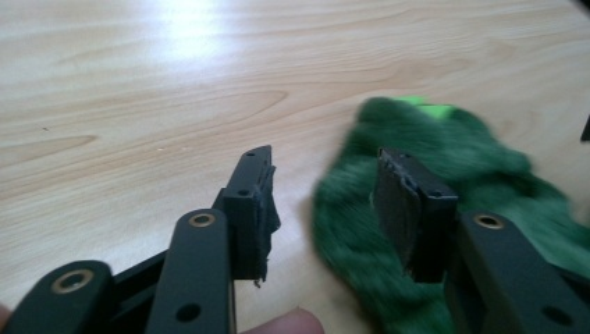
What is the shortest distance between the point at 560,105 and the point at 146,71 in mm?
308

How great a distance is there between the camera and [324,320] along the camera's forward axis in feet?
0.407

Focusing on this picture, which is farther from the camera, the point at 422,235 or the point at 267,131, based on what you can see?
the point at 267,131

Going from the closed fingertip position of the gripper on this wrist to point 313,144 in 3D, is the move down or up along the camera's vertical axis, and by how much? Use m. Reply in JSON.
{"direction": "up", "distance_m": 0.020}

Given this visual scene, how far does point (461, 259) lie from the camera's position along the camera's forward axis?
68mm

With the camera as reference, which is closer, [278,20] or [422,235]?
[422,235]

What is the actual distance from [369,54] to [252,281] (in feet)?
0.552

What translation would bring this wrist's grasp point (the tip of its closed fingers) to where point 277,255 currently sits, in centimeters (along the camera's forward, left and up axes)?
(1.8, 1.7, -3.1)

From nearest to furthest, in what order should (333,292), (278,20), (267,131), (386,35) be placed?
1. (333,292)
2. (267,131)
3. (278,20)
4. (386,35)

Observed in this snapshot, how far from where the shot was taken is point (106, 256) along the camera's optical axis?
11.4cm

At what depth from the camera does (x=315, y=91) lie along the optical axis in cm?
18.1

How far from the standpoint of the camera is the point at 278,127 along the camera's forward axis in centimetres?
16.2

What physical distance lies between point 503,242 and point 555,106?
0.842ft

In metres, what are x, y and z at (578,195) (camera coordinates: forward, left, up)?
(0.200, -0.189, -0.019)

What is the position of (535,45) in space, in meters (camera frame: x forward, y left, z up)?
(0.282, -0.226, 0.115)

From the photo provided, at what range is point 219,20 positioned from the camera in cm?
18.9

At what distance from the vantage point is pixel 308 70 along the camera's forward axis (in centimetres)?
18.8

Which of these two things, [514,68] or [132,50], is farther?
[514,68]

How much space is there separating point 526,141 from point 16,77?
302 millimetres

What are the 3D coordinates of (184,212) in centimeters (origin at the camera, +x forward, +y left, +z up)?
(12.9, 4.8, -1.9)

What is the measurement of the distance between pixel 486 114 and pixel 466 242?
18.8 cm

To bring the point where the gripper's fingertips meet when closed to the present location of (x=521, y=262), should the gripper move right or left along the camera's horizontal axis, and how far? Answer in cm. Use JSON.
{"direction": "right", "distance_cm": 3.2}

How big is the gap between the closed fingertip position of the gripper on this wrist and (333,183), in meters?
0.030

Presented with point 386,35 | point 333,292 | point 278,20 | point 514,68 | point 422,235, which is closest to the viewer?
point 422,235

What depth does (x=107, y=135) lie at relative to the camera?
0.447ft

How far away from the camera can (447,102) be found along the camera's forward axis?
20.9 centimetres

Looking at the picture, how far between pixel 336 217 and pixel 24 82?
155 millimetres
